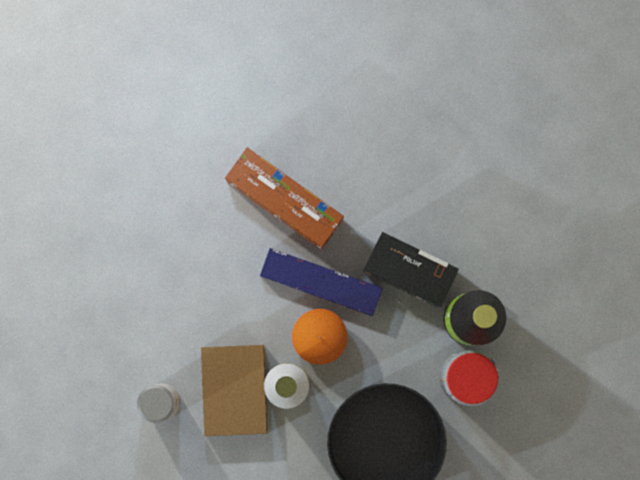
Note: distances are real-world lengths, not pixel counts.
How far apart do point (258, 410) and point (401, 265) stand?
0.29m

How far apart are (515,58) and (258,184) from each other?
0.43 meters

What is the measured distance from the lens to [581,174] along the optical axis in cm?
309.4

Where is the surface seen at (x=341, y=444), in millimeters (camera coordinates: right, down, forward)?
(31, 299, 3069)

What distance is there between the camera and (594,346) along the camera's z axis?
308.1cm

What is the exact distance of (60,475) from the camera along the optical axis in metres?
3.07

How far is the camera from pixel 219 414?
303.9cm

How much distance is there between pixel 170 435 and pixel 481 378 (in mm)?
475

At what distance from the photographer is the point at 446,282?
3009 mm

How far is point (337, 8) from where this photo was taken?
10.192 ft

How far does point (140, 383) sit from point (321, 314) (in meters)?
0.29

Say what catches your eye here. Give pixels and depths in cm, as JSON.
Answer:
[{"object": "jar", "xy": [469, 377], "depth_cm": 293.5}, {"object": "can", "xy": [158, 403], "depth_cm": 294.3}]

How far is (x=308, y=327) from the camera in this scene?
3.01m

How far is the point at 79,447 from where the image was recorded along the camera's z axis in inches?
120.99

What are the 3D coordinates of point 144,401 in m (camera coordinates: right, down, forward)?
(-0.246, 0.226, 2.943)
